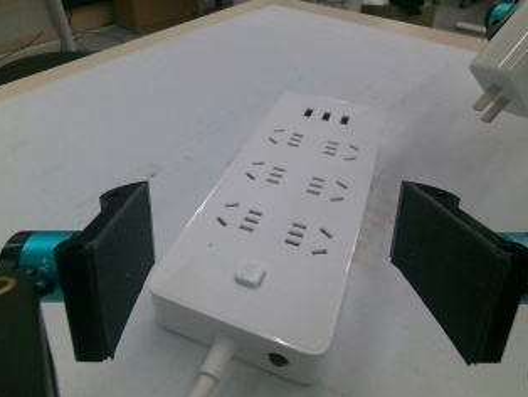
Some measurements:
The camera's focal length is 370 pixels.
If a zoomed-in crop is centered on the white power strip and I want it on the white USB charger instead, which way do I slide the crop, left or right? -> right
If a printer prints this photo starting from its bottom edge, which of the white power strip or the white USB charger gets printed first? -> the white power strip
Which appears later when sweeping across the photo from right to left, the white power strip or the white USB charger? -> the white power strip
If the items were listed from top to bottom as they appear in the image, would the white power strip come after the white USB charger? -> yes
